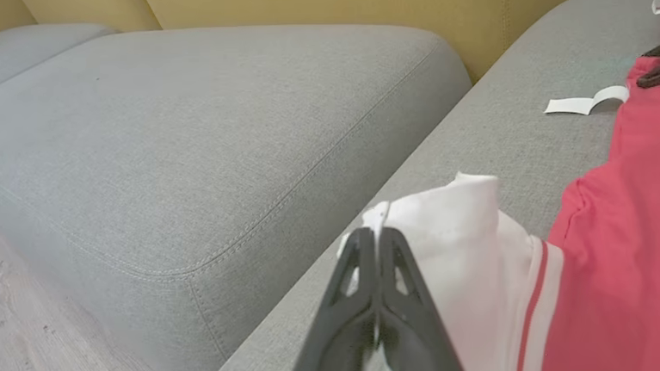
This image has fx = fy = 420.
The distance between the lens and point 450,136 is 36.4 centimetres.
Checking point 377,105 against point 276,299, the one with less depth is point 276,299.
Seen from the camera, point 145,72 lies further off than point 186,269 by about 35.7 centimetres.
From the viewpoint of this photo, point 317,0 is 82.3 centimetres away.
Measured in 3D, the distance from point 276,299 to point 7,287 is 96.9 centimetres.
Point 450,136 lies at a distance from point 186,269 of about 26.1 centimetres.
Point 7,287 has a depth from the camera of 103.8 centimetres.
